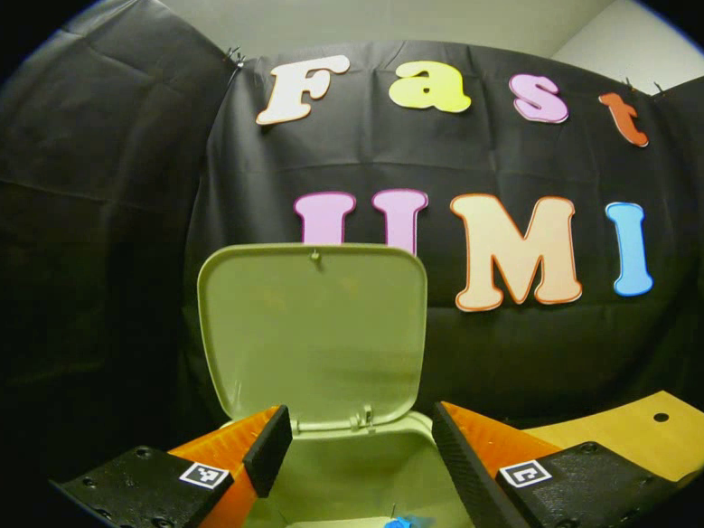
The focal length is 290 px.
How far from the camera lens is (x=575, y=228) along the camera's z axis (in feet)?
1.72

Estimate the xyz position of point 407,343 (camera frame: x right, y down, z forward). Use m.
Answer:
(0.047, 0.077, 0.234)

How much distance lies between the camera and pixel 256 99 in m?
0.71

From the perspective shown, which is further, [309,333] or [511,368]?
[511,368]

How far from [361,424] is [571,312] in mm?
576

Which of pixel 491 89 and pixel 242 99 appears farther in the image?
pixel 242 99

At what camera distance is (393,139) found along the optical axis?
2.046ft

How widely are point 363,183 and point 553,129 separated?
0.56 metres

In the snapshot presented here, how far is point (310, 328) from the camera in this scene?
21.8cm

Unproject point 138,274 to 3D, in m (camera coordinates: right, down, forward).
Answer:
(-0.486, 0.025, 0.517)

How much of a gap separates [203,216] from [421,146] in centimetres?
60.2

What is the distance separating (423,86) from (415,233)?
19.27 inches

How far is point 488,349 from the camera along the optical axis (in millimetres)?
556

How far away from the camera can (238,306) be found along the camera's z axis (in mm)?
206

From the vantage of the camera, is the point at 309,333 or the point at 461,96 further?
the point at 461,96

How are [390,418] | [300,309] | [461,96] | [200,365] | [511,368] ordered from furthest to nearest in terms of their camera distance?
[200,365]
[461,96]
[511,368]
[390,418]
[300,309]

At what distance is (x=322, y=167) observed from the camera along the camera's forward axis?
2.111 ft

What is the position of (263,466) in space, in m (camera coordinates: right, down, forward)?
(-0.038, 0.094, 0.085)

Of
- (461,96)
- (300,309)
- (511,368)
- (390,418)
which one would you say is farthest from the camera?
(461,96)

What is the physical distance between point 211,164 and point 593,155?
107.9cm

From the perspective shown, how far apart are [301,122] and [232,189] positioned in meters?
0.27

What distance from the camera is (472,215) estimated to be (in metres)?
0.57

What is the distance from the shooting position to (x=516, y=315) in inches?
21.45
